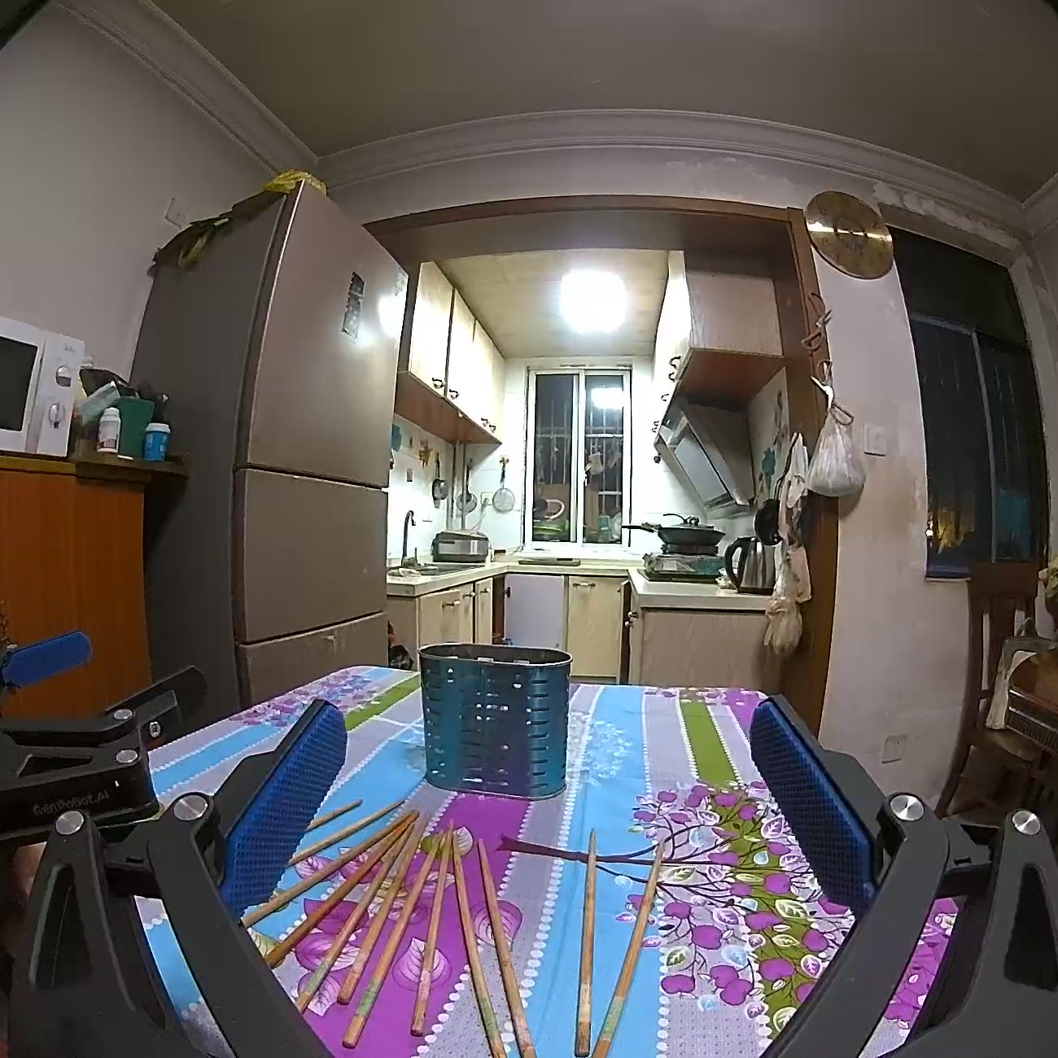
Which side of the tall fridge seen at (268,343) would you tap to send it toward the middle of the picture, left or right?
left
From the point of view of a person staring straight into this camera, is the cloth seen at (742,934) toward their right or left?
left
